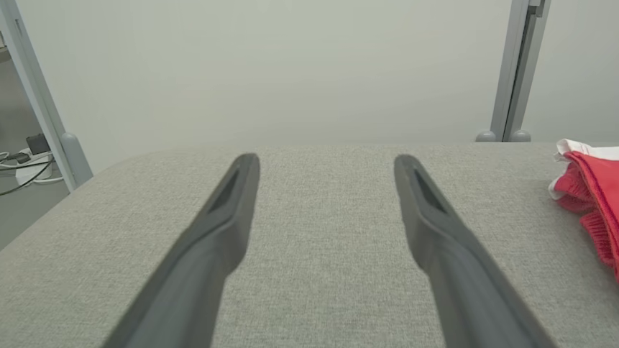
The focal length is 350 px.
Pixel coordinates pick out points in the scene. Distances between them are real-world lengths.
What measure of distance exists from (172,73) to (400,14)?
0.481 m

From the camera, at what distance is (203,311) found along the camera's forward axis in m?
0.069

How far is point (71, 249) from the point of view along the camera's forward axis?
33.7 cm

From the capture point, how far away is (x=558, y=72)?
0.618 meters

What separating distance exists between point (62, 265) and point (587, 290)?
407mm

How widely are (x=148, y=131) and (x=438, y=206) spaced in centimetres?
86.7

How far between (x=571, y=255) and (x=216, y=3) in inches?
26.39

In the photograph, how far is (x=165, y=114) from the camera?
31.82 inches

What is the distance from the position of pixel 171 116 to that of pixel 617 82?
3.035 feet

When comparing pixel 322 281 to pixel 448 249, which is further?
pixel 322 281

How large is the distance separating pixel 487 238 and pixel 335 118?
19.98 inches

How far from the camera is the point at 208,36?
0.692 m

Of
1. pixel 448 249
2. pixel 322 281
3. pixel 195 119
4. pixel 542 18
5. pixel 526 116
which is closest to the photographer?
pixel 448 249

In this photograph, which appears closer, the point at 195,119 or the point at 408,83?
the point at 408,83

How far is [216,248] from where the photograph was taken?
7.6 centimetres

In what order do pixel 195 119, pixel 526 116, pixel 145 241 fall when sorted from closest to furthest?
pixel 145 241
pixel 526 116
pixel 195 119

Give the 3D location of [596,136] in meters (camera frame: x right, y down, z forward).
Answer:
(0.587, -0.073, 0.663)

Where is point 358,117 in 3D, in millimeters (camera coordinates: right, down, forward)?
(104, -120, 735)

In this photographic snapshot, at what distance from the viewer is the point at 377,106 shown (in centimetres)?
71.3

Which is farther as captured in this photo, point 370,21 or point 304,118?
point 304,118

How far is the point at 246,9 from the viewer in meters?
0.651

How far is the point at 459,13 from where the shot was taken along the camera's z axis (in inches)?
23.20

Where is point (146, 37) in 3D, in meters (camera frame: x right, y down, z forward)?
(-0.331, -0.277, 0.714)
